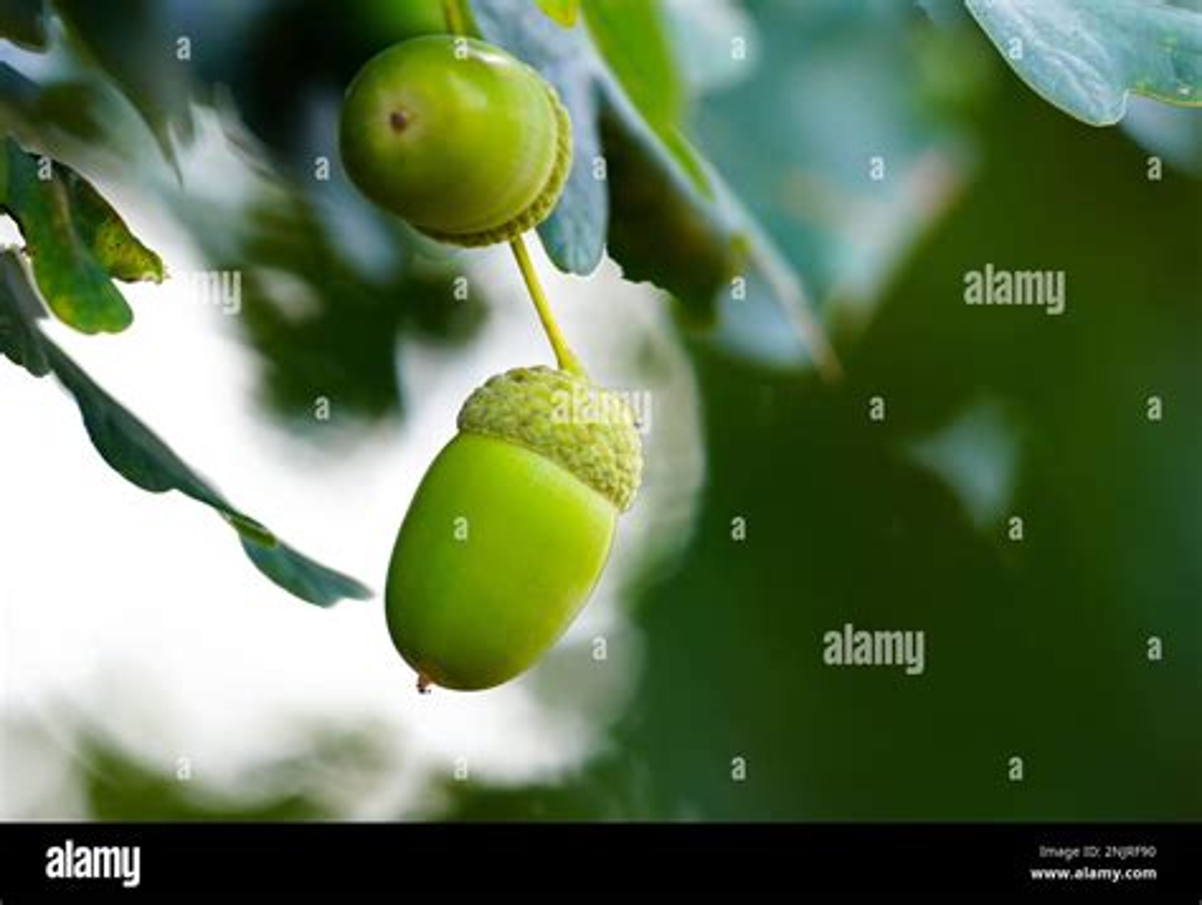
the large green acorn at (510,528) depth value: 0.200 meters
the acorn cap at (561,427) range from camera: 0.204 meters
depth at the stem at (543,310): 0.209 meters
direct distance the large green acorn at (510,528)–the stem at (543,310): 0.021 meters
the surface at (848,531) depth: 0.238 meters
